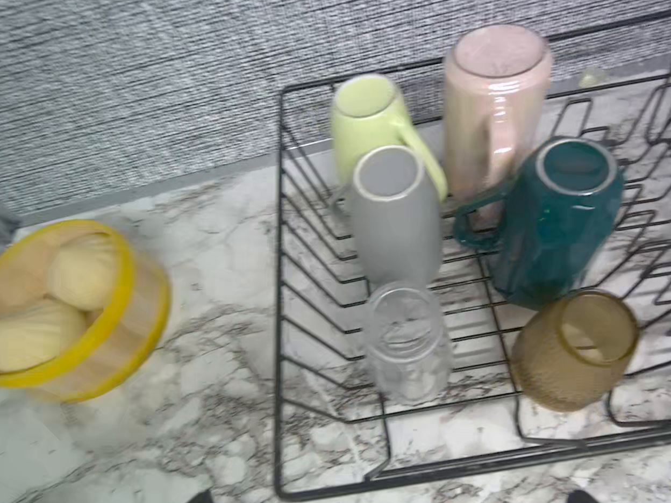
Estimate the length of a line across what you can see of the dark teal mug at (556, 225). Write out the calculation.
Actual size ~ 7.6 cm
Endpoints: (516, 172), (587, 266)
Size in the image = sqrt((587 - 516)**2 + (266 - 172)**2) = 118 px
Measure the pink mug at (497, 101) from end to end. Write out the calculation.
Actual size ~ 11.9 cm
Endpoints: (496, 184), (499, 25)
Size in the image = sqrt((499 - 496)**2 + (184 - 25)**2) = 159 px
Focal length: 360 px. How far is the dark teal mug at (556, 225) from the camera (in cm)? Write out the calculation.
Distance from the camera = focal length * actual size / size in the image = 360 * 7.6 / 118 = 23.2 cm
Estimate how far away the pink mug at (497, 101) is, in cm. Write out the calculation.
Distance from the camera = focal length * actual size / size in the image = 360 * 11.9 / 159 = 26.9 cm
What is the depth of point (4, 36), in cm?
34.9
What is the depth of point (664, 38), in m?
0.46
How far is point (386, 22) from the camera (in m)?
0.40
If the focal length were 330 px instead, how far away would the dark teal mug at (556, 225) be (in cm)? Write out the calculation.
Distance from the camera = focal length * actual size / size in the image = 330 * 7.6 / 118 = 21.3 cm
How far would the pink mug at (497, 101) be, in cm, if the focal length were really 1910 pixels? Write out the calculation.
Distance from the camera = focal length * actual size / size in the image = 1910 * 11.9 / 159 = 142.9 cm
